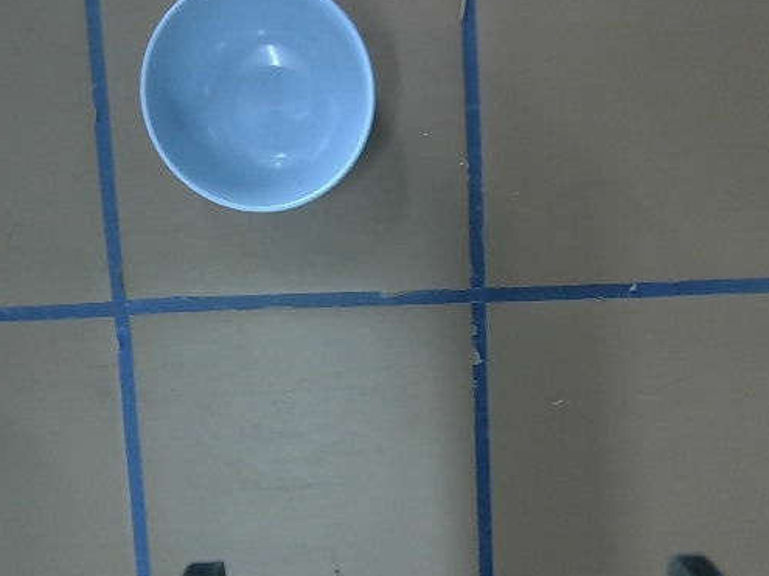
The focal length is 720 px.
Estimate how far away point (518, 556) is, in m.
0.500
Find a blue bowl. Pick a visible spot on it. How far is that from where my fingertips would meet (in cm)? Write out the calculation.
Where the fingertips would meet: at (442, 574), depth ~ 16.0 cm
Blue bowl: at (255, 73), depth ~ 45.5 cm
Forward = object depth - fingertip depth = 45.5 - 16.0 = 29.5 cm
Right of the fingertips ~ -9.5 cm
Down from the fingertips ~ -21.1 cm
Distance = sqrt(forward**2 + right**2 + down**2) = sqrt(29.5**2 + (-9.5)**2 + (-21.1)**2) = 37.5 cm
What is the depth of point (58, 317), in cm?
49.0
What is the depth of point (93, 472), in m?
0.502
